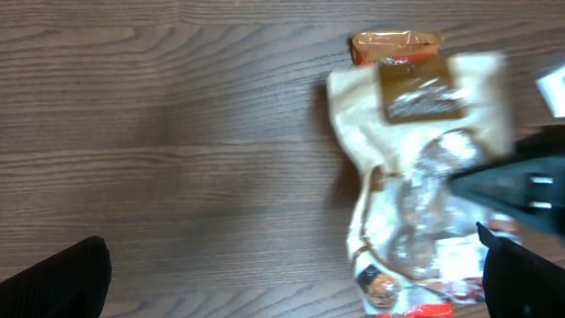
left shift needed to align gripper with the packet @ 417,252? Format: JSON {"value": false}
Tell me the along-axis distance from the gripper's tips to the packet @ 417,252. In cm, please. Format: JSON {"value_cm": 16.6}
